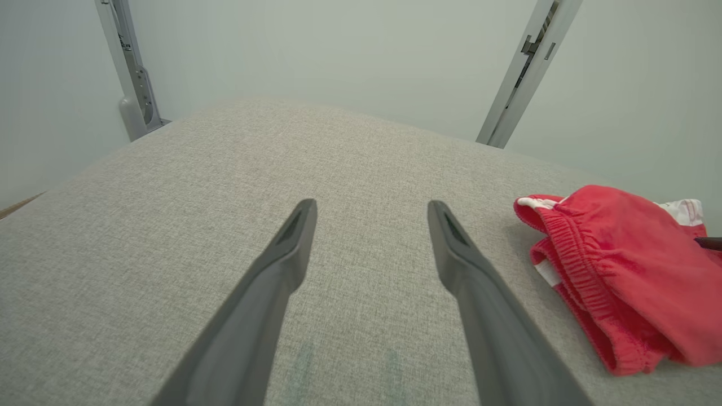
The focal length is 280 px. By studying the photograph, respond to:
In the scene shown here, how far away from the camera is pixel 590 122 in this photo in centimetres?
63.0

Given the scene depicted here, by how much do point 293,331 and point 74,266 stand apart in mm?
150

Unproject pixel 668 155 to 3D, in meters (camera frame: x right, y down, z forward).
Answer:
(0.748, -0.093, 0.633)

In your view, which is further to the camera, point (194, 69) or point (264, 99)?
point (194, 69)

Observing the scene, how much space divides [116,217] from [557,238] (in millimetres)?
317

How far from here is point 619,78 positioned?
56.8 centimetres

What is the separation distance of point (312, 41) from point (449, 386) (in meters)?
0.718

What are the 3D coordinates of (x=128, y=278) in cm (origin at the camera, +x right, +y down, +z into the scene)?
(-14.6, 5.3, 16.8)

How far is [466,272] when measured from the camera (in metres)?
0.073

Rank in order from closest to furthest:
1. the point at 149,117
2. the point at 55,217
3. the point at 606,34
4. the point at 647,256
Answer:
the point at 647,256, the point at 55,217, the point at 606,34, the point at 149,117

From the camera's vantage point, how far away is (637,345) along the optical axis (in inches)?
5.92

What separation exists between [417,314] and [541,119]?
2.207ft

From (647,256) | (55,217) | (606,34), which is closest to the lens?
(647,256)

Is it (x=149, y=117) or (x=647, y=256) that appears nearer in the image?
(x=647, y=256)

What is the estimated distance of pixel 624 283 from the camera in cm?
15.2

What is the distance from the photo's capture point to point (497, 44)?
587 mm

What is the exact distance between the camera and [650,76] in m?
0.551

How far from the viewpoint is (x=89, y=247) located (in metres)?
0.180

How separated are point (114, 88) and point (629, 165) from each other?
1213mm

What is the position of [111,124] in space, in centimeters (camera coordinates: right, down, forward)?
(-54.0, -15.1, 57.6)

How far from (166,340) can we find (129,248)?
76mm

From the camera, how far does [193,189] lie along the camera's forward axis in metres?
0.234

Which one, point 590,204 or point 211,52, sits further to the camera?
point 211,52
